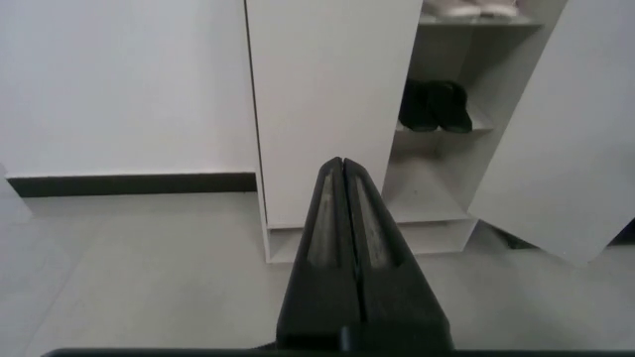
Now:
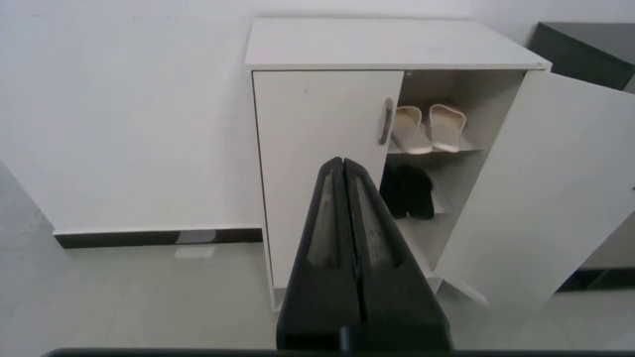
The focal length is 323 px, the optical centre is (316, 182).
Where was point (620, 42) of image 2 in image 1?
out of view
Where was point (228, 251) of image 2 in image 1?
[217, 201]
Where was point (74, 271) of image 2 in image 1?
[30, 220]
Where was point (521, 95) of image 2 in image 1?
out of view
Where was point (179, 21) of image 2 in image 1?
out of view
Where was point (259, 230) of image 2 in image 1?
[252, 175]
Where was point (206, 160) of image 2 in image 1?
[190, 73]
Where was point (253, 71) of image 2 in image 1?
out of view
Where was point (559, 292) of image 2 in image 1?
[611, 245]
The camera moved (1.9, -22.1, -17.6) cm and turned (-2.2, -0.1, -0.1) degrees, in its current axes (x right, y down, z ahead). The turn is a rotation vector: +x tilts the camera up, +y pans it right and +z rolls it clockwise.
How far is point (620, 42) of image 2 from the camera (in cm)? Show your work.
In image 1: out of view, so can't triangulate
Estimated depth ≈ 64.9 cm
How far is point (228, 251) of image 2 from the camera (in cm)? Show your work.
In image 1: (217, 201)
Lens distortion: small
Without the rotation = (217, 201) rotated by (2.2, 0.1, 0.1) degrees = (218, 188)
Shift in y = 188 - 251 = -63 px
Pixels from centre = 188 - 182 = 6 px
Depth = (focal length · move down - pixels from centre · move ahead) / shift = (323 · (-22.1) - 6 · (-17.6)) / (-63) = (-7138.3 - (-105.6)) / (-63) = -7032.7 / (-63) = 111.6 cm
